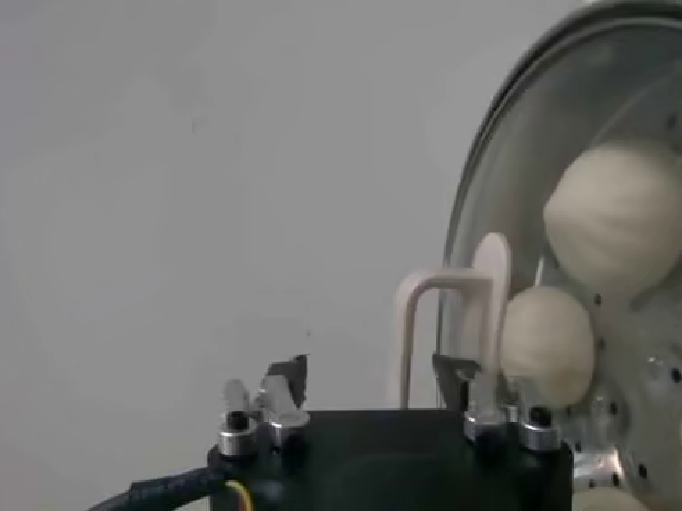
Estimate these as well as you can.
Q: Between pixel 128,140 and the steamer at 514,153, which is further from where the shot was taken? Reply in plain English.
A: Farther: pixel 128,140
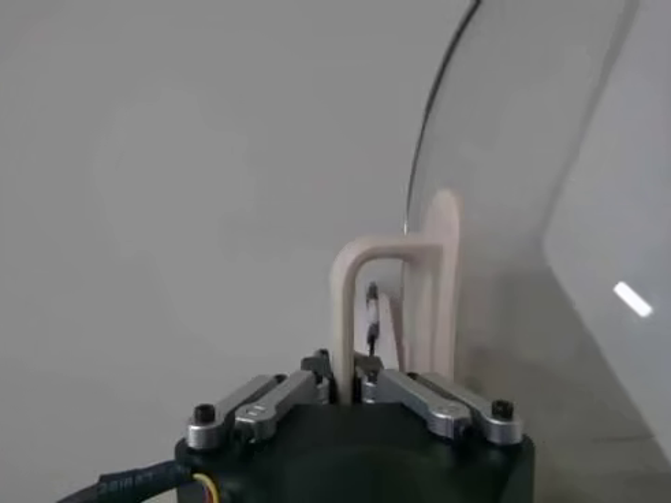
Q: Between pixel 96,22 and pixel 145,243, which is further from where the shot was taken? Reply in plain English.
A: Farther: pixel 145,243
